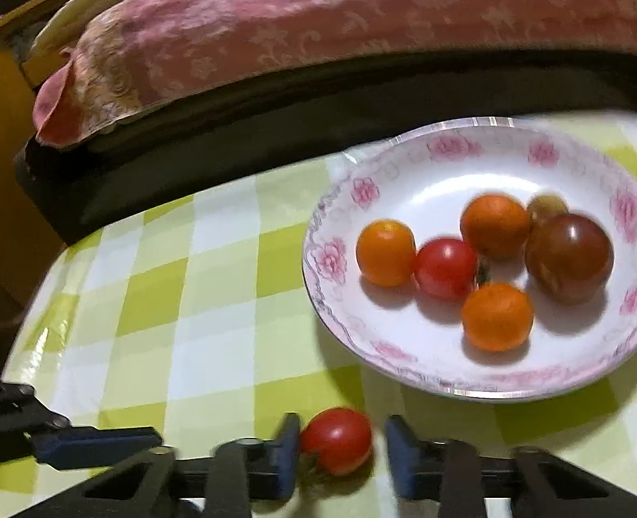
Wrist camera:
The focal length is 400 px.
Compute the depth of the spot at (202, 81) in camera coordinates. Reply in plain English.
The spot at (202, 81) sits 290 mm from the camera.
Compute the depth of the spot at (419, 24) in camera coordinates. Reply in plain English.
The spot at (419, 24) sits 245 mm from the camera.
Compute the depth of the spot at (161, 285) in camera coordinates. Reply in plain English.
The spot at (161, 285) sits 272 mm from the camera.
Compute the depth of the spot at (353, 146) in camera coordinates. Reply in plain English.
The spot at (353, 146) sits 304 mm from the camera.
Compute the depth of the spot at (268, 481) in camera coordinates. Reply in plain English.
The spot at (268, 481) sits 89 mm from the camera.
